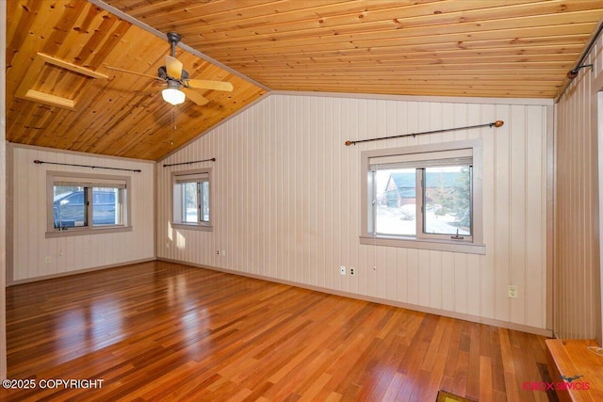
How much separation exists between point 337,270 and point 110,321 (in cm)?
284

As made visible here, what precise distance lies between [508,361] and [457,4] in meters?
2.75

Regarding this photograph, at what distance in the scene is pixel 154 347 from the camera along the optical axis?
2650 millimetres

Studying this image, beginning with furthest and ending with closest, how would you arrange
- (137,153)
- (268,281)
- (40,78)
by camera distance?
(137,153)
(268,281)
(40,78)

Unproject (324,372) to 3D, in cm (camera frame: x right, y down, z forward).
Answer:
(18, 136, 229)

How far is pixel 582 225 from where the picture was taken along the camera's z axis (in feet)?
7.14

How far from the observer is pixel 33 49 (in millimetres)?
2844

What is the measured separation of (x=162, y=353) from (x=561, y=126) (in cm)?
418

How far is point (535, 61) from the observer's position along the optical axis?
7.29ft

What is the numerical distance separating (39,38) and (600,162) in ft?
15.3

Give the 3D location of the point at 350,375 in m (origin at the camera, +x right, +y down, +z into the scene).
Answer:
(0.38, 1.36, 2.26)

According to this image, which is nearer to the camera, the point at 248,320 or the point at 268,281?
the point at 248,320

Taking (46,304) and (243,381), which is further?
(46,304)

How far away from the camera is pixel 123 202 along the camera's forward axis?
621 centimetres

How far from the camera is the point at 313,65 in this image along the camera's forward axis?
322 cm

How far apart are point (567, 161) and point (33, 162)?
7.26 meters

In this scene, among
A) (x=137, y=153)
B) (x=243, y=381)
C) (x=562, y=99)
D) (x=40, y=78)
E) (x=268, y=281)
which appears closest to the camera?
(x=243, y=381)

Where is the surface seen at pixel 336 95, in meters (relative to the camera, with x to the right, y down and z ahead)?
(0.51, -1.51, 4.15)

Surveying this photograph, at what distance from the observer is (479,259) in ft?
10.6

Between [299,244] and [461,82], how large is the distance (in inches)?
118

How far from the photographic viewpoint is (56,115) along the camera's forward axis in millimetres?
4113

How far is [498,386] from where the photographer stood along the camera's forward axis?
2111 millimetres

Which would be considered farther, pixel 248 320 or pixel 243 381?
pixel 248 320
